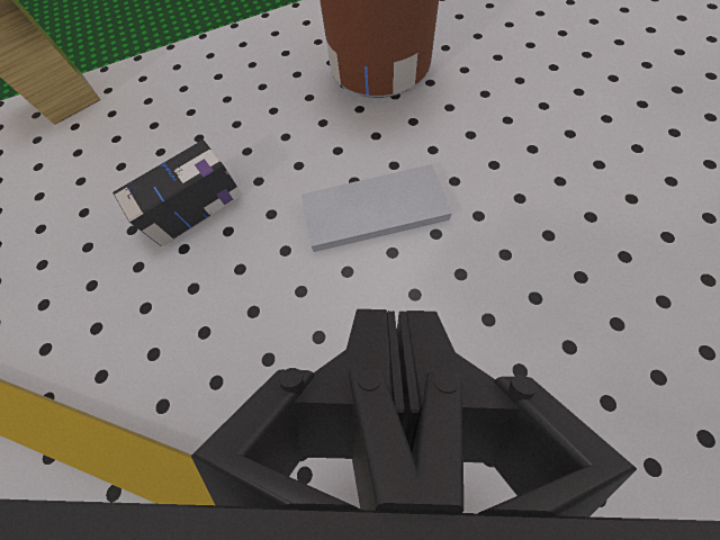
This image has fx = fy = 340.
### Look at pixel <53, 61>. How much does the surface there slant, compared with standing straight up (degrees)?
0 degrees

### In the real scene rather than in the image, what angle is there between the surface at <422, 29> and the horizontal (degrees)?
90 degrees

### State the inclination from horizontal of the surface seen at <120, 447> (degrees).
0 degrees

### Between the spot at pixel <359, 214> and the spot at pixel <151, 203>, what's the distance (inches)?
4 inches

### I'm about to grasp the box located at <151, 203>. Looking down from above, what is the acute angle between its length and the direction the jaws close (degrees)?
39 degrees

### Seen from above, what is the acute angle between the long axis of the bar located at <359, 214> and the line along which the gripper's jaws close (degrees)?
15 degrees

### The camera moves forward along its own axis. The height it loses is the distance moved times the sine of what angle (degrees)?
66 degrees

